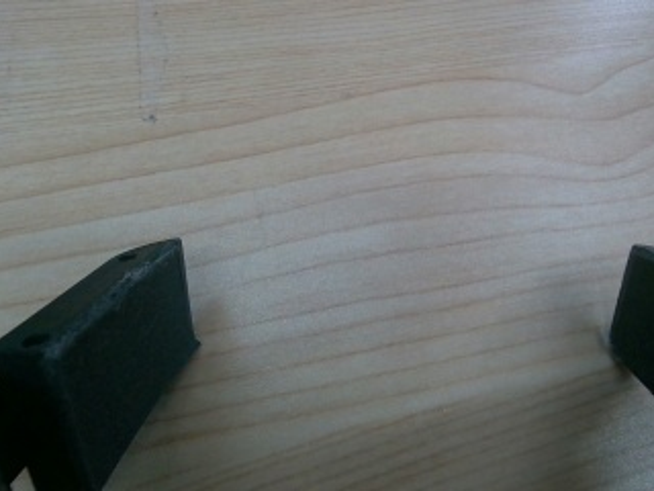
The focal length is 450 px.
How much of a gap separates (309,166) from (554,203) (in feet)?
0.220

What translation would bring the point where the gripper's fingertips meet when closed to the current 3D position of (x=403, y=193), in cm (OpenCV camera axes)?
(0.3, -2.2, 0.6)

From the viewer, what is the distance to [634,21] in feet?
0.467

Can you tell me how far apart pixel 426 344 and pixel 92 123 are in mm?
110

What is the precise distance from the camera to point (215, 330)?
0.105m

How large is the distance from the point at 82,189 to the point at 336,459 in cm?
9.4

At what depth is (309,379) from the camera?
99 millimetres

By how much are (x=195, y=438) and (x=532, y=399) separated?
2.89 inches

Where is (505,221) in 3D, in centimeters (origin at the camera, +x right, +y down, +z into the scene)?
(4.7, -0.6, 11.3)

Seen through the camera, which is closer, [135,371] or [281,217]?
[135,371]

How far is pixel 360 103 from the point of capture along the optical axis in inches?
5.18

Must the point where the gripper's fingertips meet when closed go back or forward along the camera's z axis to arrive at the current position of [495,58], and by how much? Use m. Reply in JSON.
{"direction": "forward", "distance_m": 0.025}

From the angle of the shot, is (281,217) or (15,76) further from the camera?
(15,76)

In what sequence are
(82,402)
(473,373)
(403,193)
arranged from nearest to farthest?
(82,402)
(473,373)
(403,193)

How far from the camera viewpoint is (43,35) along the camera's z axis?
5.77 inches

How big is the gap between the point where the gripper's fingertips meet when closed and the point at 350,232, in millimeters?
16

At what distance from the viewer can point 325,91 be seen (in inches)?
5.28

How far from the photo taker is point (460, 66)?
0.137 meters

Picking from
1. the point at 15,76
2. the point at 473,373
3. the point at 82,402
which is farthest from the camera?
the point at 15,76

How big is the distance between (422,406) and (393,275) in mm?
31

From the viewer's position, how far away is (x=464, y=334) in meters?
0.102

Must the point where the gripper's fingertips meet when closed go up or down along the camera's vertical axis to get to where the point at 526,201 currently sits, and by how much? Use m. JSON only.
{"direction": "up", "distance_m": 0.019}

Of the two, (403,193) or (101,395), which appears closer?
(101,395)

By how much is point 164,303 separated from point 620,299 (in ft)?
0.284

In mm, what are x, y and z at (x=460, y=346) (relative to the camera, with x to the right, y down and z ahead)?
(31, 23, 100)

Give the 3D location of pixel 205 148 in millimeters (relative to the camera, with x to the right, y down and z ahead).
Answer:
(-34, -27, 126)

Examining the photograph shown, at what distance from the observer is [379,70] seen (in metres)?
0.137
